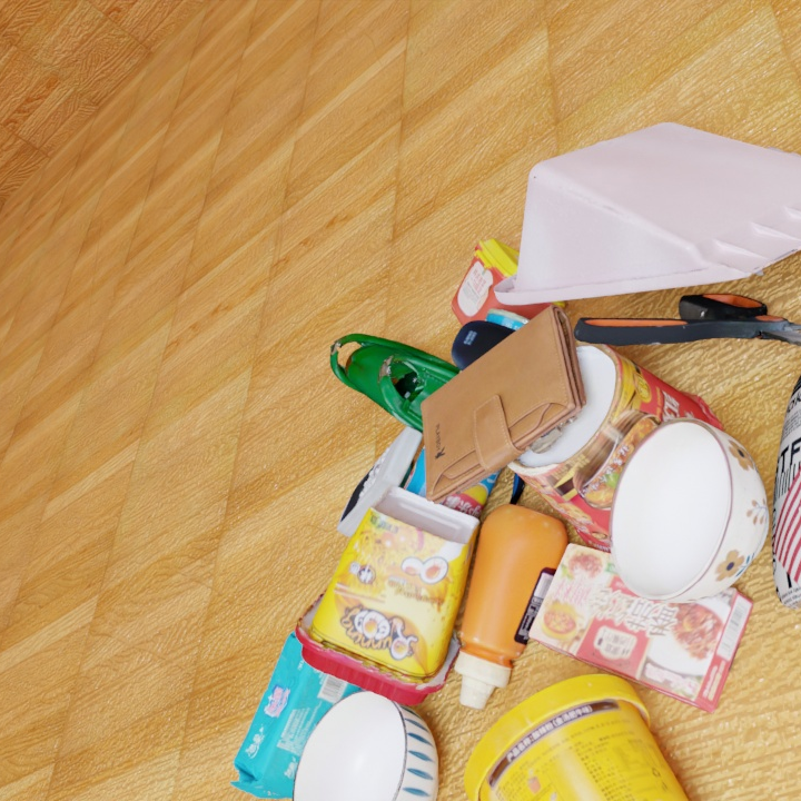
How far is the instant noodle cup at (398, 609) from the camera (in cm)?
75.6
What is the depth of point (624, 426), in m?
0.677
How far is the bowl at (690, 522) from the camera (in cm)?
63.2
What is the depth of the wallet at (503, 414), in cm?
71.1
